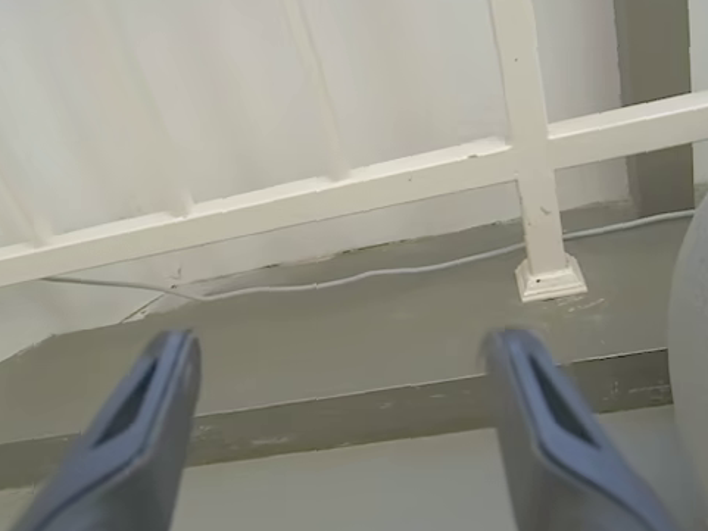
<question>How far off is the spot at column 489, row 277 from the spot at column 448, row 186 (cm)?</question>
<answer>16.8</answer>
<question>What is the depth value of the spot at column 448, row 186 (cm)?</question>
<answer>79.0</answer>
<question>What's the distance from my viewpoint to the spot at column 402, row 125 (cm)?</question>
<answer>103.2</answer>
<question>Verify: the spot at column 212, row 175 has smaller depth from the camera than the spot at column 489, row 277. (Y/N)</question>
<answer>N</answer>
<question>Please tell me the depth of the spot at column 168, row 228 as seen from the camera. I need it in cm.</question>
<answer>84.3</answer>
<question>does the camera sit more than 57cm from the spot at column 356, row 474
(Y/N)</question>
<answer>Y</answer>
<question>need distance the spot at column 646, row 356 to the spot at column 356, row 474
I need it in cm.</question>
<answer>32.0</answer>
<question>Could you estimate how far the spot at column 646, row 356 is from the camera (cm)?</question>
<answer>72.0</answer>
